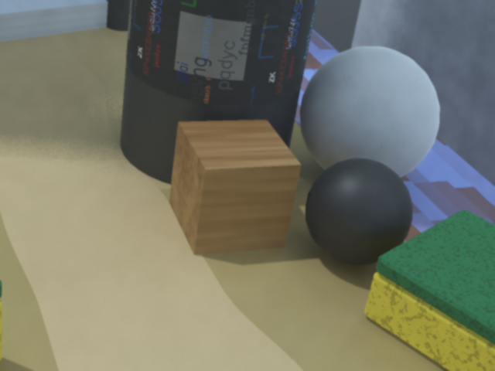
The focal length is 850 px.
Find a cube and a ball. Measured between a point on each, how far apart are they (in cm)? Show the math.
Cube: at (233, 185), depth: about 30.1 cm
Ball: at (370, 110), depth: about 33.8 cm
Gap in the image plane: about 6.2 cm
Depth gap = 33.8 - 30.1 = 3.7 cm
Straight-line distance = sqrt(gap in the image plane^2 + depth gap^2) = sqrt(6.2^2 + 3.7^2) = 7.2 cm
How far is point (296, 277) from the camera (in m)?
0.309
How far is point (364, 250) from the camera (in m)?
0.302
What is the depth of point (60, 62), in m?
0.446
